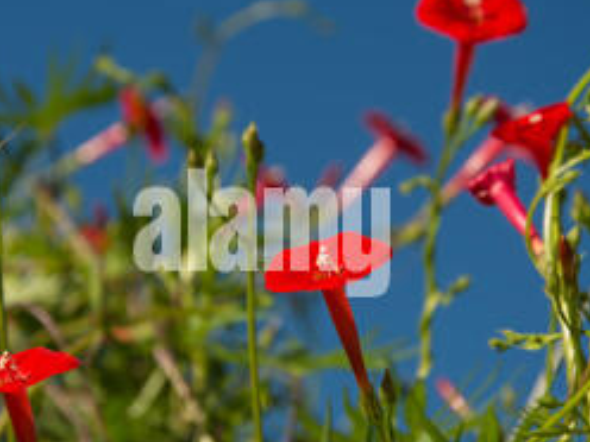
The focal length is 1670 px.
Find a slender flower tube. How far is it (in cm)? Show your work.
Location: (331, 283)
Opposite edges: (317, 243), (372, 398)
Size in pixels = √((372 - 317)² + (398 - 243)²) = 164 px
Physical size ≈ 3.0 cm
Distance = focal length · physical size / size in pixels = 1670 · 3.0 / 164 = 30.5 cm
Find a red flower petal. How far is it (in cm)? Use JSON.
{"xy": [10, 371], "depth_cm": 30.5}
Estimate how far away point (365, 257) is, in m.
0.31
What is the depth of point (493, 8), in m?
0.37
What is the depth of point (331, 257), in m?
0.31
